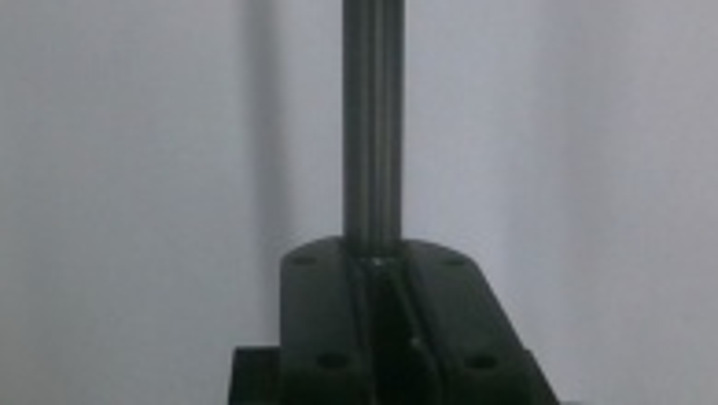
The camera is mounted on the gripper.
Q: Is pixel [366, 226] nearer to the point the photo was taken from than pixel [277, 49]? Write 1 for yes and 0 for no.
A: 1
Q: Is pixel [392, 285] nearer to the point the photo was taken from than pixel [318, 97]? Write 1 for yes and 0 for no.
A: 1
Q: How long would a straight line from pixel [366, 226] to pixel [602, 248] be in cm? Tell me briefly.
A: I'd say 9.0cm.
